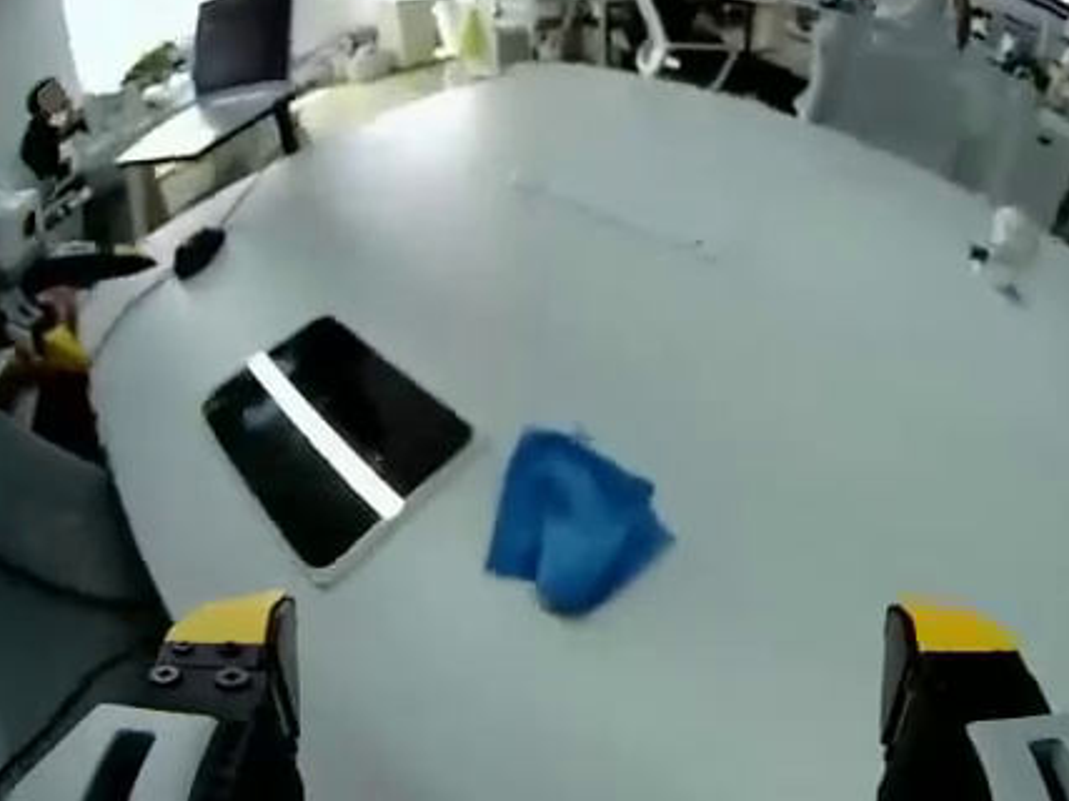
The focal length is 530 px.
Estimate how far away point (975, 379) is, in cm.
40.8
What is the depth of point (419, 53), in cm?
430.9
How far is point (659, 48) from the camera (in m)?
1.966
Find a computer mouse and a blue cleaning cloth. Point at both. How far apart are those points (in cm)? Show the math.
Computer mouse: pixel (199, 249), depth ≈ 55.9 cm
Blue cleaning cloth: pixel (577, 534), depth ≈ 30.3 cm
Gap across the image ≈ 55.1 cm
Depth gap = 55.9 - 30.3 = 25.6 cm
Total distance = sqrt(gap across the image^2 + depth gap^2) = sqrt(55.1^2 + 25.6^2) = 60.8 cm
